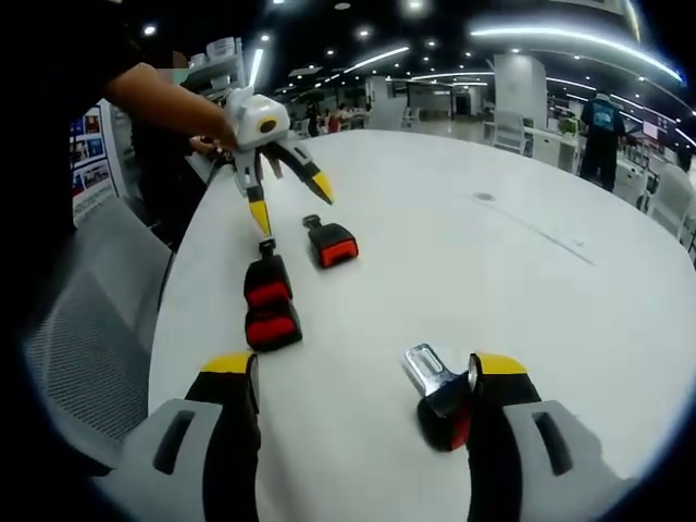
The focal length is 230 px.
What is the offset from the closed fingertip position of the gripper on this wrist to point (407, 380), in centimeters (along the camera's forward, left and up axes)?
(4.1, -4.0, -4.0)

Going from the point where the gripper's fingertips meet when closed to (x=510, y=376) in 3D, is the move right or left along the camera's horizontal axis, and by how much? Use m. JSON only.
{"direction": "right", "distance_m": 0.052}

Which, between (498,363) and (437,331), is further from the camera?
(437,331)

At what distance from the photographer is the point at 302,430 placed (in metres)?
0.137

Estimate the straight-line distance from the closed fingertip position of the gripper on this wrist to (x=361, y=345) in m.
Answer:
0.078

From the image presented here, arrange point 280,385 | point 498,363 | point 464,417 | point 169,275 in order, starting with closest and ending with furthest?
point 498,363
point 464,417
point 280,385
point 169,275

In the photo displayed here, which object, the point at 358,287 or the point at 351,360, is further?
the point at 358,287

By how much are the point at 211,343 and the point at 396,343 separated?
20.1 centimetres

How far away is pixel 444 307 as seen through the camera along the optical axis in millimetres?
225

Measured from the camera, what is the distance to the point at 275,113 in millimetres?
232

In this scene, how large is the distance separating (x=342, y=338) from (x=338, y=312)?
34 millimetres

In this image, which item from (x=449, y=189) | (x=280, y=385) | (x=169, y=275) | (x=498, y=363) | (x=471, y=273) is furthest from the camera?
(x=449, y=189)

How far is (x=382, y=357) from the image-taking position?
18.8 cm

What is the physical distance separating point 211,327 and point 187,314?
60 millimetres

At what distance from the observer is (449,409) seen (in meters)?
0.119

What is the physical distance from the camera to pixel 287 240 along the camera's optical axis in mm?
373

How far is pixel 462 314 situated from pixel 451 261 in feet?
0.296

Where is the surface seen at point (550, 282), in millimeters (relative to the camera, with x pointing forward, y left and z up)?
(222, -264, -34)

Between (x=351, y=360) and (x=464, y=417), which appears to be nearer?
(x=464, y=417)

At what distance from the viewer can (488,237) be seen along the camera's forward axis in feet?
1.052

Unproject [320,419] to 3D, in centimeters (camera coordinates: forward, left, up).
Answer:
(14.4, 2.6, -12.6)

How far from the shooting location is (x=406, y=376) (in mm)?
169

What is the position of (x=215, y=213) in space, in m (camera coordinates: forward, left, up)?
(0.559, 0.392, 0.123)

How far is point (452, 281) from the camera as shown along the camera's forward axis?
0.835 feet

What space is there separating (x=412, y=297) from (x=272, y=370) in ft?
0.535

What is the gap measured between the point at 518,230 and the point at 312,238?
13.76 inches

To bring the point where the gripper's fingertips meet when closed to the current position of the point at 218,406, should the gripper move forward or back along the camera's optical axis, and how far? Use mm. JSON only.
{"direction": "back", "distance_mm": 76}
